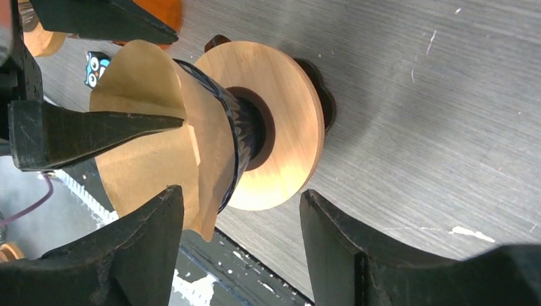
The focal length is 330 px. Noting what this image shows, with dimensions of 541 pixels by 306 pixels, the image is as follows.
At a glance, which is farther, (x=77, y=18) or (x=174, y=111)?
(x=174, y=111)

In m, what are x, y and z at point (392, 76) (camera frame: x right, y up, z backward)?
(0.096, 0.061, -0.264)

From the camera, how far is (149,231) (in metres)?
0.094

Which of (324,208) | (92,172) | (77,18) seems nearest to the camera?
(324,208)

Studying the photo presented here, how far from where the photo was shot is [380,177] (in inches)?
11.21

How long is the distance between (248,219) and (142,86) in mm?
217

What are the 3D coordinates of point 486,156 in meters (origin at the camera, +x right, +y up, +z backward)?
(0.156, -0.003, -0.245)

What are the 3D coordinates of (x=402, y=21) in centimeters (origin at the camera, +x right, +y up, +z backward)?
(9.9, 10.0, -25.2)

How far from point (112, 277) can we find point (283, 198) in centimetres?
16.1

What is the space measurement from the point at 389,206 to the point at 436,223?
0.037 m

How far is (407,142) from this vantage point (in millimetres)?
268

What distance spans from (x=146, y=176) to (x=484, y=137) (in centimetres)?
23.7

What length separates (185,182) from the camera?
8.04 inches

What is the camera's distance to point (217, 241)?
15.55 inches

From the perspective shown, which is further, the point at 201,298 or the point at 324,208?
the point at 201,298

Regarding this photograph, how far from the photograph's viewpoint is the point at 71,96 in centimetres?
49.0

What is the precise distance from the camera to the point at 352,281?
0.078m

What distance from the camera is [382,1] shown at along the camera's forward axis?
0.840ft

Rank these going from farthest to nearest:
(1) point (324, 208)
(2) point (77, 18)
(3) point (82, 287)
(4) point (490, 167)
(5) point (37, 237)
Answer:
1. (5) point (37, 237)
2. (4) point (490, 167)
3. (2) point (77, 18)
4. (1) point (324, 208)
5. (3) point (82, 287)

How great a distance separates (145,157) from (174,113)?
3.4cm

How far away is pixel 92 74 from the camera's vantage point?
0.421 m

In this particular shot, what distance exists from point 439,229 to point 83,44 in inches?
19.44
